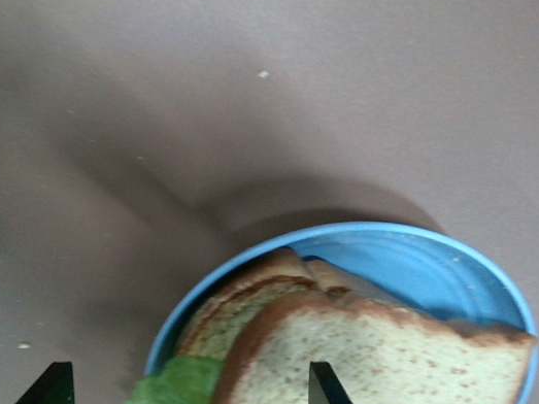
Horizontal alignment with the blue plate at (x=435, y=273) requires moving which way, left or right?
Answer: right
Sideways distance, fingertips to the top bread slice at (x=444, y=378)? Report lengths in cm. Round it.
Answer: 11 cm to the right
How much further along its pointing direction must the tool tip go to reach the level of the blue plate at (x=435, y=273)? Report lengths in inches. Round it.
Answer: ~2 in
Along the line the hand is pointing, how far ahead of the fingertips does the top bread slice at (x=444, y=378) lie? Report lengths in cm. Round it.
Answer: ~1 cm
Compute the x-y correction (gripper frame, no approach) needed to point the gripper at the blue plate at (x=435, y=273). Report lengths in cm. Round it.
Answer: 12 cm to the right, 3 cm up
